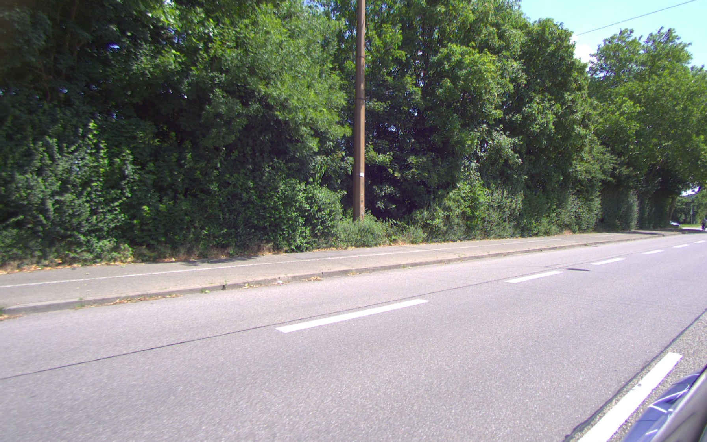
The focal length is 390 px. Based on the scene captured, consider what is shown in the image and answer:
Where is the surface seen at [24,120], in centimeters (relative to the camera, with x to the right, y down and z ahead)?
(-740, -217, 862)

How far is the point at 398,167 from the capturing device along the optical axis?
2134 centimetres

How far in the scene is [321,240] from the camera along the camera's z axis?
46.3ft

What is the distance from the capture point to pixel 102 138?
32.1 ft

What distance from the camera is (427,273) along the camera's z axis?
10.4 m

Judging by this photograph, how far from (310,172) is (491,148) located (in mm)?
11584

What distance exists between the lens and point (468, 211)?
20.0 meters

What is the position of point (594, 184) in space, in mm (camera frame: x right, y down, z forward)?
(19083, -2763, 31121)

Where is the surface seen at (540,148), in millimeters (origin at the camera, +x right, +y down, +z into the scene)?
(12527, -4682, 26278)

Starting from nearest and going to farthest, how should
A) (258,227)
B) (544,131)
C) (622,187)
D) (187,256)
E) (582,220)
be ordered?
(187,256), (258,227), (544,131), (582,220), (622,187)

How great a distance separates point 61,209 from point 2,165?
1425mm

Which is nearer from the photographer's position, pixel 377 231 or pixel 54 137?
pixel 54 137

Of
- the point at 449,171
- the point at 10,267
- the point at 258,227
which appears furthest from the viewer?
the point at 449,171

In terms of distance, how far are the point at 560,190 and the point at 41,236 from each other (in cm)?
2902

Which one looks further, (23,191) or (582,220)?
(582,220)

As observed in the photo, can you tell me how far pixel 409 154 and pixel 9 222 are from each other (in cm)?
1545

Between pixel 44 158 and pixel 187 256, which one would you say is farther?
pixel 187 256

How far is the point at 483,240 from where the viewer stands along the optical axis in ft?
63.9

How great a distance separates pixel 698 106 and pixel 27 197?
45.6m

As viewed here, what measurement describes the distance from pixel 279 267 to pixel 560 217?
23.7 meters

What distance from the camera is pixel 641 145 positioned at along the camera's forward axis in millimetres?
31984

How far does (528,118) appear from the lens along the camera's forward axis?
23008mm

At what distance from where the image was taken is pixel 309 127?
1192 centimetres
